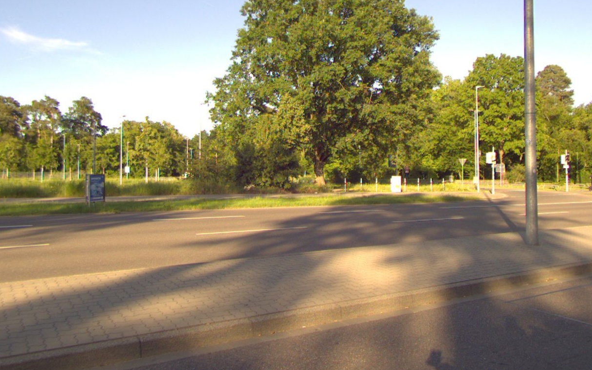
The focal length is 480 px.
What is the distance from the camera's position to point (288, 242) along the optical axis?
8841 mm

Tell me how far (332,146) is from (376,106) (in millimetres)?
6221

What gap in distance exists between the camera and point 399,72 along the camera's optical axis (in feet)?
139

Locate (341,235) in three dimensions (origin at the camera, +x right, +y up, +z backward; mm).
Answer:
(904, -968, -9795)

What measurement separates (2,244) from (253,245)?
437 cm

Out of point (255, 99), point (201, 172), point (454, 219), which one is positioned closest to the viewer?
point (454, 219)

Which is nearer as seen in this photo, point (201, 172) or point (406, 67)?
point (201, 172)

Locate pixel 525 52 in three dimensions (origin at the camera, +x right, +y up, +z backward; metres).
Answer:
(4.13, 2.32, -8.94)

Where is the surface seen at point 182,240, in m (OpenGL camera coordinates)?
(-2.13, -0.99, -8.93)

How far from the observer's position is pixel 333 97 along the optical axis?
43050mm

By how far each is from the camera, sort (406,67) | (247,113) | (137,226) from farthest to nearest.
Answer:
(247,113) > (406,67) > (137,226)

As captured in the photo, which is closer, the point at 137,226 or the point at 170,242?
the point at 170,242

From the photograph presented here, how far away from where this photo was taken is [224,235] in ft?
31.5

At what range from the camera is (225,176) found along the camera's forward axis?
28691 millimetres

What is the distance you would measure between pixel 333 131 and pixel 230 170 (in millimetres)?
18583

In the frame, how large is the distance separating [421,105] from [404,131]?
5076 mm

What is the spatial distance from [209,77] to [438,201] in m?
32.2

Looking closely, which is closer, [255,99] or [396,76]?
[396,76]

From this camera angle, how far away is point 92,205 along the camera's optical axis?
15.8m

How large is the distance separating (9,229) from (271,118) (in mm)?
25676

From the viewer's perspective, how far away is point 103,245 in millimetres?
8151

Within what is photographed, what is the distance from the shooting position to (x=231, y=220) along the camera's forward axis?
1233 cm

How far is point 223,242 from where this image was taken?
8.43 m
